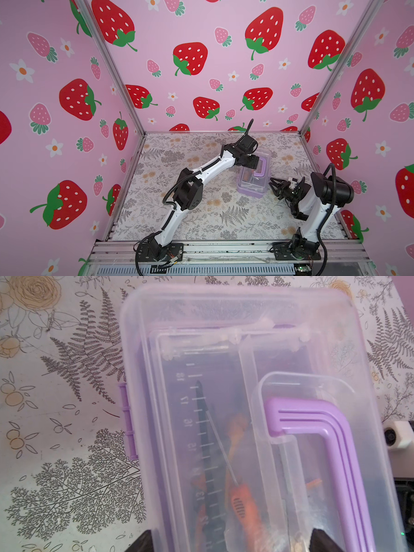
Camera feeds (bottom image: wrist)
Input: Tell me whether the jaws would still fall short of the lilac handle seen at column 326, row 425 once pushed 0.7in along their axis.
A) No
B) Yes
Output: B
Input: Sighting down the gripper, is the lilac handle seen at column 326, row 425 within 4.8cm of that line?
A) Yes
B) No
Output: B
